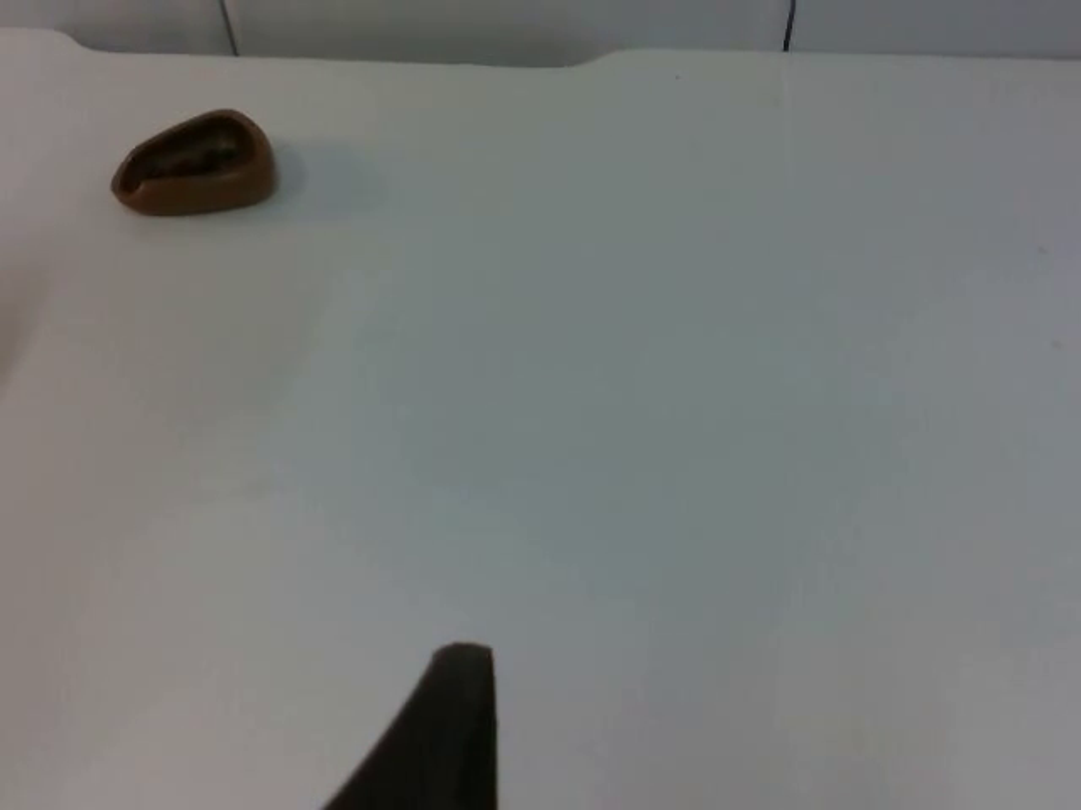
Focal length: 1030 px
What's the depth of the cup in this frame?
Its depth is about 61.2 cm.
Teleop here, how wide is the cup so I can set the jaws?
Maybe 5.4 cm.
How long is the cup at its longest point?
I make the cup about 9.4 cm.
